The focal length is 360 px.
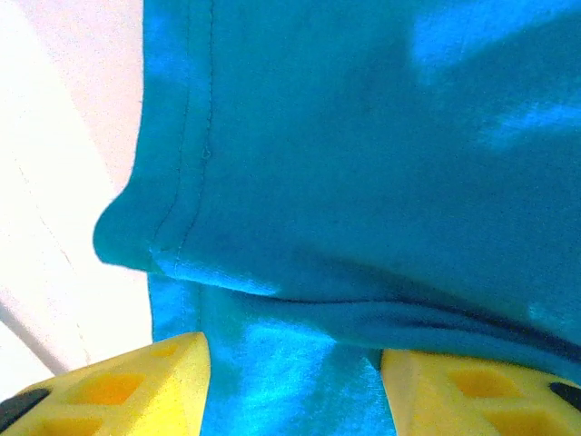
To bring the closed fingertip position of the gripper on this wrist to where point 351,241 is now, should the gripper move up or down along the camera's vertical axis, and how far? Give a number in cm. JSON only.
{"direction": "up", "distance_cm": 2.9}

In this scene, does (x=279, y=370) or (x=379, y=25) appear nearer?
(x=379, y=25)

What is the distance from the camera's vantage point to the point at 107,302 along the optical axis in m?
0.140

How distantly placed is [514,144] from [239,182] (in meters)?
0.062

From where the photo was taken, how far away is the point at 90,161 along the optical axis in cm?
12.0

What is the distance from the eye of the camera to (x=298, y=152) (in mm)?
86

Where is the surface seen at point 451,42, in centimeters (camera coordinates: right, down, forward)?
(3.2, -3.5, 7.0)

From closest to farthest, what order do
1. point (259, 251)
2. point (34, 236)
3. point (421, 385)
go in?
point (421, 385) → point (259, 251) → point (34, 236)

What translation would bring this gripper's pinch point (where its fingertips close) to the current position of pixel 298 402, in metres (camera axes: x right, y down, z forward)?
(0.001, 0.021, 0.013)

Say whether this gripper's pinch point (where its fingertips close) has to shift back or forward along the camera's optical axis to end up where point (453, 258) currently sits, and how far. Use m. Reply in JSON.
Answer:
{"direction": "back", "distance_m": 0.018}

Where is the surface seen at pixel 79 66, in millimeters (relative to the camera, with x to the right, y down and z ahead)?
(-66, -47, 110)

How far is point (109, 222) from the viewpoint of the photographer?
0.103 metres

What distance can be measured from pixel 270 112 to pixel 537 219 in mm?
63

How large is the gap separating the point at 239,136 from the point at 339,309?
0.163 feet

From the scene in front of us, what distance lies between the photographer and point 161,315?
0.117 meters

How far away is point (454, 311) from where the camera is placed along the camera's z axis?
79mm

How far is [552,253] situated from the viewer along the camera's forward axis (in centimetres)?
7.0

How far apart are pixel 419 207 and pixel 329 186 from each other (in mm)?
21

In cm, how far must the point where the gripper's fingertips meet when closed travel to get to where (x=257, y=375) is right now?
1.9

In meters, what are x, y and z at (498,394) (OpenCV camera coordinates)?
(0.040, 0.034, 0.068)

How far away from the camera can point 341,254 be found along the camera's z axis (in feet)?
0.273

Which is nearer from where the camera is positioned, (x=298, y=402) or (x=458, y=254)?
(x=458, y=254)

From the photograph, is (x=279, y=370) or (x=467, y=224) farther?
(x=279, y=370)

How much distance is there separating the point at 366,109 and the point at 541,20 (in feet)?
0.113

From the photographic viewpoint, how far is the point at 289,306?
91 millimetres

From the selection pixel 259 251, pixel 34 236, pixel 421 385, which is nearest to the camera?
pixel 421 385

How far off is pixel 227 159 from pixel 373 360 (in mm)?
65
